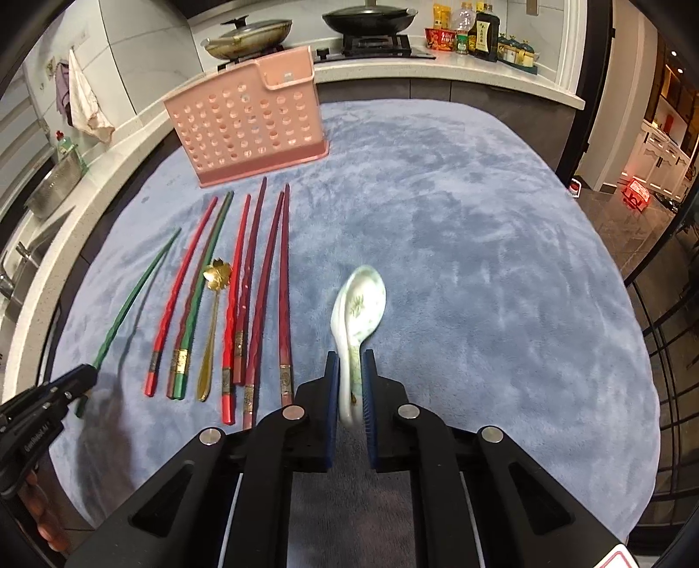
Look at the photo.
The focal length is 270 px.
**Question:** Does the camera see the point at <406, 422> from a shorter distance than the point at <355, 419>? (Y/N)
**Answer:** Y

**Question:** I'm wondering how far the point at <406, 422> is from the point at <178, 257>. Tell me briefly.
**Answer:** Around 27.4 centimetres, point to point.

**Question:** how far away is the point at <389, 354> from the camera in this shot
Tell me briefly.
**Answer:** Roughly 16.7 centimetres.

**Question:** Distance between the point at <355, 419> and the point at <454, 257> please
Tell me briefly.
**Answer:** My estimate is 14.3 centimetres.

